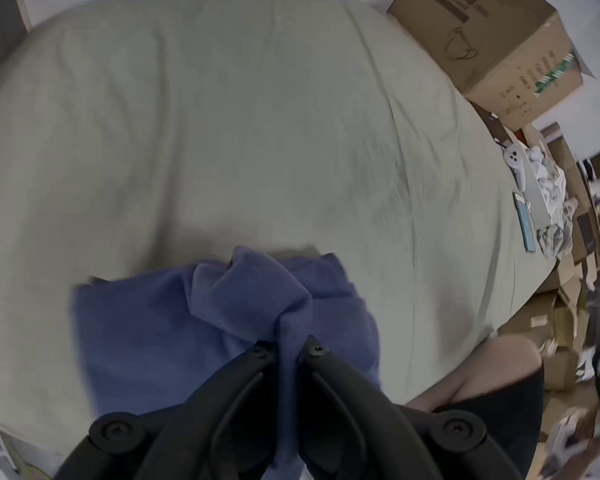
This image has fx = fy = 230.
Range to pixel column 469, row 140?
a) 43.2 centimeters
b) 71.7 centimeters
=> a
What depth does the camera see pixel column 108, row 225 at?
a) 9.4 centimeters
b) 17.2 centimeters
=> b
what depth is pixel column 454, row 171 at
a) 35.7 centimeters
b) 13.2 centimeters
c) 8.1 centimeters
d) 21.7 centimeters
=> a
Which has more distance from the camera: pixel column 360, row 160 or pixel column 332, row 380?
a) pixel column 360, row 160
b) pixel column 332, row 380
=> a
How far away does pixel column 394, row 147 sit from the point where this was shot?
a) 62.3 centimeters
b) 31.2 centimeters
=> b
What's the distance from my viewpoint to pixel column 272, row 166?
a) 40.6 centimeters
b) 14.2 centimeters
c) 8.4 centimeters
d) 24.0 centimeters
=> d
